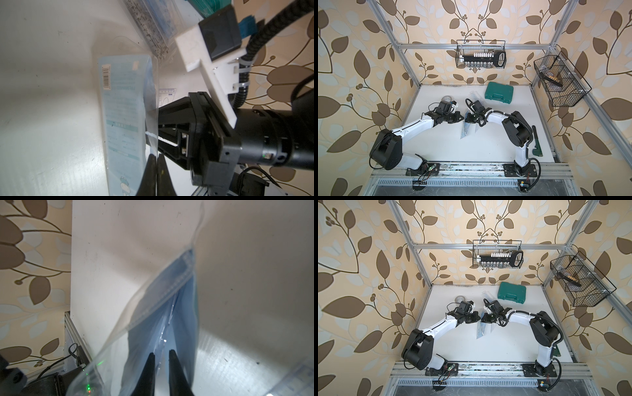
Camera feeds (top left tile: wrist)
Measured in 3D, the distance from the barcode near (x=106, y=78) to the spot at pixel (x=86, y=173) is 134 millimeters.
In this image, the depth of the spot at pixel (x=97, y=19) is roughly 163 millimeters.
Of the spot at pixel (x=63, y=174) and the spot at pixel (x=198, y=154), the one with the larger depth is the spot at pixel (x=63, y=174).
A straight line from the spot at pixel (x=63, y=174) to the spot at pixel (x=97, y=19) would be 207 millimeters long.
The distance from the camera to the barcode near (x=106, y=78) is 145 millimeters.
